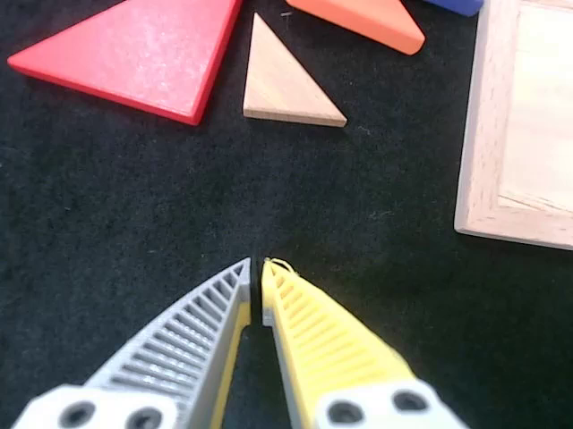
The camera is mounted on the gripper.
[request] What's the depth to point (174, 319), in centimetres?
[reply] Its depth is about 9.8 cm.
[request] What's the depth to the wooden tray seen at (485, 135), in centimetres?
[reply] The wooden tray seen at (485, 135) sits about 13.6 cm away.
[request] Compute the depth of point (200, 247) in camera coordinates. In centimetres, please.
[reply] Roughly 13.8 cm.
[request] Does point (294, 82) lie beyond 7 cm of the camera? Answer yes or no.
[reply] Yes.
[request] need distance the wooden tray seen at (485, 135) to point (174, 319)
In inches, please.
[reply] roughly 4.5 in
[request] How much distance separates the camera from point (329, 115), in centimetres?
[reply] 14.6 cm or so.
